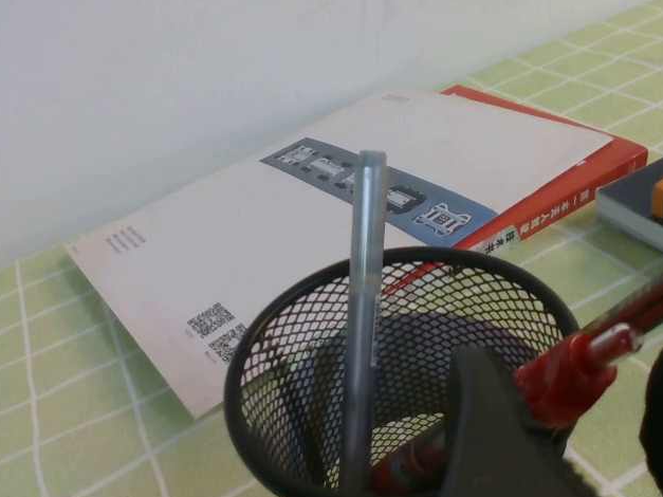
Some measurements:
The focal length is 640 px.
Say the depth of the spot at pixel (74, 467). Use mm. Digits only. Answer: 288
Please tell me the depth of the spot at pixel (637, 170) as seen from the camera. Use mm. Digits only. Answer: 348
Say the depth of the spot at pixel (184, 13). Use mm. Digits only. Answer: 450
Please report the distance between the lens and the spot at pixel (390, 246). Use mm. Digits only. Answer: 343
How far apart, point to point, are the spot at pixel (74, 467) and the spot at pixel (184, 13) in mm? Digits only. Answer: 308
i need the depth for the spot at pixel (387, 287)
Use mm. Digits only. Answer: 203
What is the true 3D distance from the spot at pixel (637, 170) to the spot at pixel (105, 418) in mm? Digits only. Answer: 302
